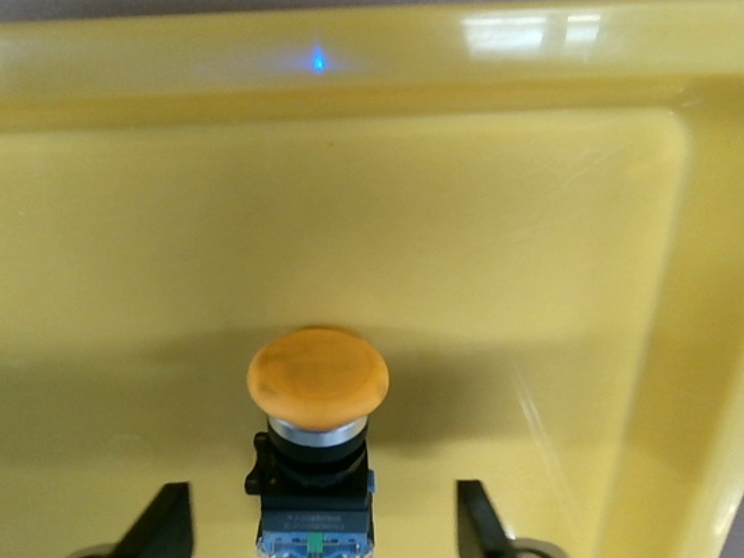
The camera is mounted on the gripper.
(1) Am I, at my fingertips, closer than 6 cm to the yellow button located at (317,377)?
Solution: yes
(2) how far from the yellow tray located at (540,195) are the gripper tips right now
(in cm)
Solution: Around 10.9 cm to the yellow tray located at (540,195).
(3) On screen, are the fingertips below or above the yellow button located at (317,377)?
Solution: In the picture, the fingertips are below the yellow button located at (317,377).
